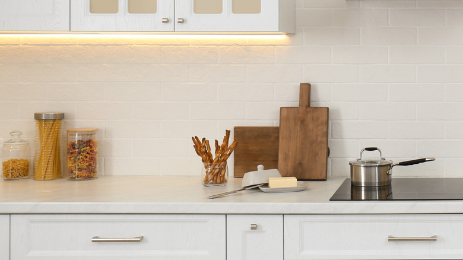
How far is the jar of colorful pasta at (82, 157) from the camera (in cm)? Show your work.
Edges: (82, 128), (82, 180)
Physical size ≈ 26.2 cm
Size in the image = 180 − 128 = 52 px
Focal length ≈ 450 px
Distance = focal length × physical size ÷ size in the image = 450 × 26.2 ÷ 52 = 226.7 cm
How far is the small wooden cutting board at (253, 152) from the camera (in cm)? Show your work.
Edges: (241, 126), (241, 178)
Physical size ≈ 27.4 cm
Size in the image = 178 − 126 = 52 px
Distance = focal length × physical size ÷ size in the image = 450 × 27.4 ÷ 52 = 237.1 cm
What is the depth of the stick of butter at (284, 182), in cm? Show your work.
Edges: (268, 183), (297, 181)
Physical size ≈ 12.9 cm
Size in the image = √((297 − 268)² + (183 − 181)²) = 29 px
Distance = focal length × physical size ÷ size in the image = 450 × 12.9 ÷ 29 = 200.2 cm
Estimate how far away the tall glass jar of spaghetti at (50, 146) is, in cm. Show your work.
Edges: (49, 112), (48, 180)
Physical size ≈ 34.7 cm
Size in the image = √((49 − 48)² + (180 − 112)²) = 68 px
Distance = focal length × physical size ÷ size in the image = 450 × 34.7 ÷ 68 = 229.6 cm
